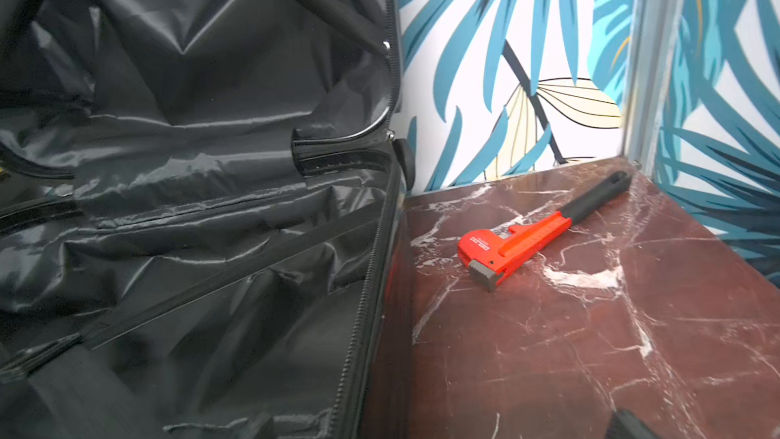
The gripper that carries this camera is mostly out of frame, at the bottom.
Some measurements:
how far ahead along the gripper direction is the red pipe wrench at pixel (517, 242)
Options: 22.3 cm | 39.9 cm | 12.4 cm | 6.9 cm
22.3 cm
I'm aiming for the zippers at pixel (353, 349): left or right from here?
Options: left | right
left
Can you tell how far the zippers at pixel (353, 349) is from the camera?
Options: 23.9 cm | 13.4 cm
13.4 cm
Please say if the red pipe wrench at pixel (517, 242) is on the left or right of the tool.
Options: right | left
right
